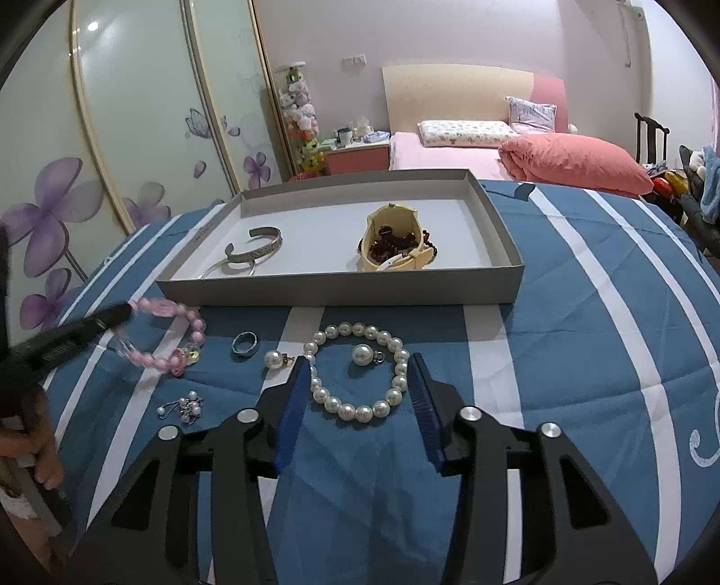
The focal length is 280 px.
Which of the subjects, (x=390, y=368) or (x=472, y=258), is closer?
(x=390, y=368)

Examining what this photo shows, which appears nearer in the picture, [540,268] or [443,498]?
[443,498]

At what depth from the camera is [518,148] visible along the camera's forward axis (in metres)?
0.993

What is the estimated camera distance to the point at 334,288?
19.7 cm

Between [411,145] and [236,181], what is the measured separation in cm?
111.6

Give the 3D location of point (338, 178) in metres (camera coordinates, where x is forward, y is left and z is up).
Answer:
(0.349, 0.029, 0.152)

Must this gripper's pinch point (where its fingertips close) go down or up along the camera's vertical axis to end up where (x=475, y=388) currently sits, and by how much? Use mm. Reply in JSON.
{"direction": "down", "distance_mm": 19}

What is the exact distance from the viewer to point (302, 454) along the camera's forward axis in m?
0.132

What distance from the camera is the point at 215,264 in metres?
0.287

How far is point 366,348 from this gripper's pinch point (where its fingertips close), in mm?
39

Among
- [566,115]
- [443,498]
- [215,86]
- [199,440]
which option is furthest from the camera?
[566,115]

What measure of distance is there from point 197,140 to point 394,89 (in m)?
1.414

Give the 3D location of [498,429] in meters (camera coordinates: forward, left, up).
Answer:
(0.066, -0.040, -0.040)

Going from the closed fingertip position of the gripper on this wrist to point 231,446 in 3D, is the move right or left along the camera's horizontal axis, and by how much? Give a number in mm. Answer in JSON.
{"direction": "left", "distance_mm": 36}

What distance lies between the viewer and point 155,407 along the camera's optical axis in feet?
0.525

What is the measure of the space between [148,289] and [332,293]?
275 mm

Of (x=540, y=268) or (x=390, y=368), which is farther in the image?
(x=540, y=268)

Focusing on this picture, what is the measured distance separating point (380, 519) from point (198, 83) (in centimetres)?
179.4

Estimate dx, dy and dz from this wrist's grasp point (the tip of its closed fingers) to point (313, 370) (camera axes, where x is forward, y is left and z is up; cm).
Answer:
(3.9, 3.0, -1.2)

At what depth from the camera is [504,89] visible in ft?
4.746

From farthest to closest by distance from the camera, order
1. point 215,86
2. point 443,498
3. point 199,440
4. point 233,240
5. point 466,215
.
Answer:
point 215,86 → point 233,240 → point 466,215 → point 443,498 → point 199,440

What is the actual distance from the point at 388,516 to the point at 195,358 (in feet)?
0.587

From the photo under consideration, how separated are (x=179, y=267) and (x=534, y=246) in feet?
1.234

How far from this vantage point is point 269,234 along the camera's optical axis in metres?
0.317

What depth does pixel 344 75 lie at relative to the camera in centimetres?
165.1

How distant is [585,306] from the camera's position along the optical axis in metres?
0.168

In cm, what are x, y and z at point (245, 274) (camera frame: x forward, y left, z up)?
(26.6, 11.6, 1.8)
